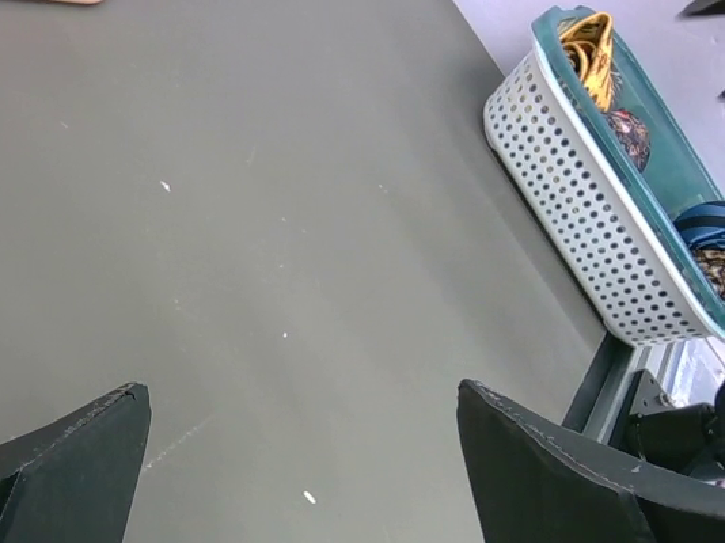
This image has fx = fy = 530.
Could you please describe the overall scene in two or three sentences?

The view looks down on a mostly bare grey surface marked with small white specks and scuffs, with two dark gripper fingers entering from the bottom. At the upper right, a white perforated basket with a teal interior contains several colourful patterned items. A metal rail and black hardware are visible below the basket, near the right edge.

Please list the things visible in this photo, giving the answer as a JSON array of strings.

["grey work surface", "white perforated basket", "teal plastic liner or inner basket", "yellow patterned item", "dark multicoloured patterned items", "blue and black striped item", "two dark gripper fingers", "metal rail with black hardware", "partial light brown object at the top left edge"]

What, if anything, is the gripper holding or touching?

The gripper does not appear to be holding anything, as the space between its open fingers is empty.

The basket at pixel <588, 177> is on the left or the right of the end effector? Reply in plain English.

The lateral correction needed for the basket at pixel <588, 177> is to the right.

